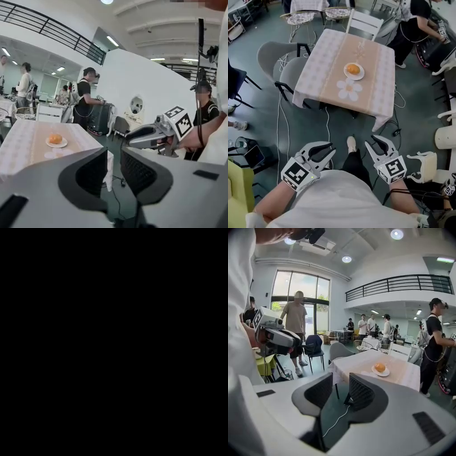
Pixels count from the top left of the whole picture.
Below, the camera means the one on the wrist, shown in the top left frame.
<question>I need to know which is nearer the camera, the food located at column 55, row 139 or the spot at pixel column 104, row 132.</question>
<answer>It's the food located at column 55, row 139.</answer>
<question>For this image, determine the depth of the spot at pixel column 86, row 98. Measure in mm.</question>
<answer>1255 millimetres.</answer>
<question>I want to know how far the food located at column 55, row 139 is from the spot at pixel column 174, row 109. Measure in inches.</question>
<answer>About 26.3 inches, straight-line.</answer>
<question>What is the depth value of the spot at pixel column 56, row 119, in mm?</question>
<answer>Looks like 1151 millimetres.</answer>
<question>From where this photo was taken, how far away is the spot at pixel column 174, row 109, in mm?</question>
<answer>Estimated at 227 millimetres.</answer>
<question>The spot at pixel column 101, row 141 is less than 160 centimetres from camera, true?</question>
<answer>No</answer>
